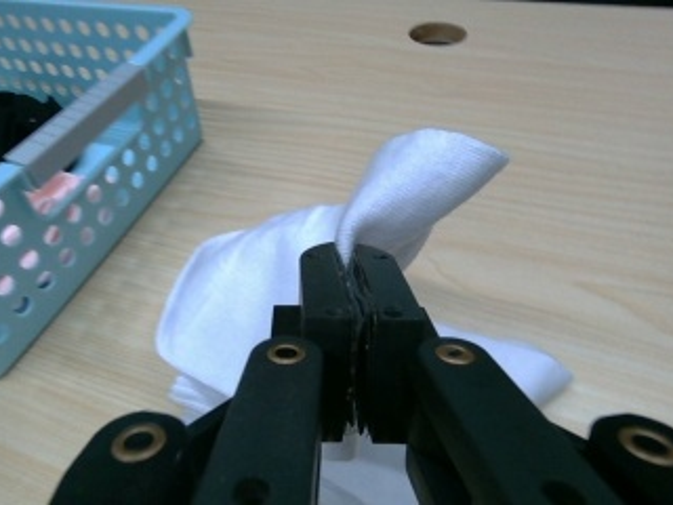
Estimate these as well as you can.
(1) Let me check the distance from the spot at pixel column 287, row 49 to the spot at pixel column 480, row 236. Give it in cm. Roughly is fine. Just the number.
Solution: 26
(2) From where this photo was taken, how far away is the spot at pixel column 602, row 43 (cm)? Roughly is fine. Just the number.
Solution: 39
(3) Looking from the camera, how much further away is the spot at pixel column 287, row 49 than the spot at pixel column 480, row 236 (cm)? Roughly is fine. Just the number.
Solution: 15
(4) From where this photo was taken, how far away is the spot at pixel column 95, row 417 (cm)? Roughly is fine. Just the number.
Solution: 18
